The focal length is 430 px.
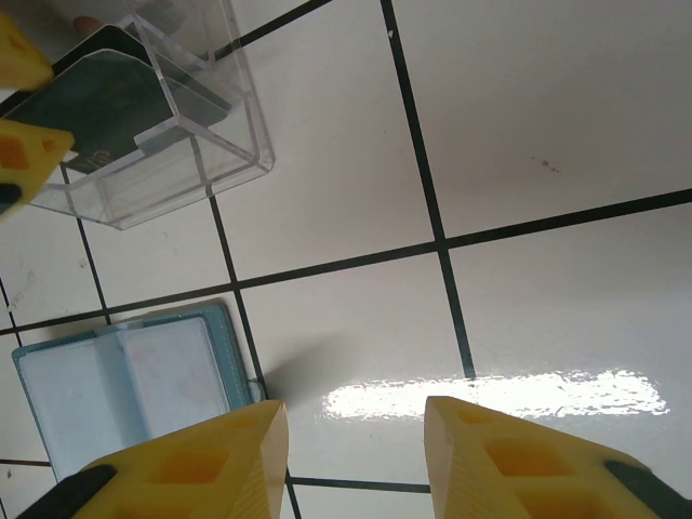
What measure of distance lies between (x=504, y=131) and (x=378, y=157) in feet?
0.148

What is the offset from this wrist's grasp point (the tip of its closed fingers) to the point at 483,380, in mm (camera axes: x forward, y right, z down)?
(67, 50, 9)

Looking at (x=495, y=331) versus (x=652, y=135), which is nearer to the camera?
(x=652, y=135)

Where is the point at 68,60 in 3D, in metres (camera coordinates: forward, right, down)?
(0.143, -0.094, -0.069)

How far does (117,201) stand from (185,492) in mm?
202

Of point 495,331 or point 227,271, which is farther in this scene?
point 227,271

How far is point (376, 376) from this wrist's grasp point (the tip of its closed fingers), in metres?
0.088

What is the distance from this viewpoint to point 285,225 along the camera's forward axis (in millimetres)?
184

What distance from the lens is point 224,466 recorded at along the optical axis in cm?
6.4

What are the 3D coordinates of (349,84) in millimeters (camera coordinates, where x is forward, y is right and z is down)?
(161, 2, -68)

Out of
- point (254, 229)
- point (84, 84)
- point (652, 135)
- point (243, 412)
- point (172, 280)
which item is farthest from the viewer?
point (172, 280)

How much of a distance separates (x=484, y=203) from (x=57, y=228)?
0.796ft

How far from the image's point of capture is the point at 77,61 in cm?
14.2

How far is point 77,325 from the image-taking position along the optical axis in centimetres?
26.1

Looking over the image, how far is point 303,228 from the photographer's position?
18.1cm

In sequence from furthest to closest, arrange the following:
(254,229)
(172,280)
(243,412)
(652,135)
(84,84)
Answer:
(172,280) > (254,229) > (84,84) > (652,135) > (243,412)

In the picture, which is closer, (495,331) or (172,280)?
(495,331)

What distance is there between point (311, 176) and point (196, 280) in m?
0.084

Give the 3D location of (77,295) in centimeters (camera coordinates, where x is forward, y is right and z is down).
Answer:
(25.5, -16.2, 1.9)

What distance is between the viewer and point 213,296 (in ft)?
0.687

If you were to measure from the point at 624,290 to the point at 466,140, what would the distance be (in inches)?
2.79

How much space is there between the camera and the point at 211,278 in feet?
0.682

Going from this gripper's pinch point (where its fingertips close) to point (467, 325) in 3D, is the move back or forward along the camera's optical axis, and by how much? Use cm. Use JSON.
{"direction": "forward", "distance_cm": 6.6}

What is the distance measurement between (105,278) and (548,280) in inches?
8.95

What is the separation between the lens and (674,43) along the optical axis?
12.0cm

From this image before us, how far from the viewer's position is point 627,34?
12.4 cm

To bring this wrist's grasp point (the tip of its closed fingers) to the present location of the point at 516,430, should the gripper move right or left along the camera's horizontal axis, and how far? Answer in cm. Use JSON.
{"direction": "right", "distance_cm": 2.7}
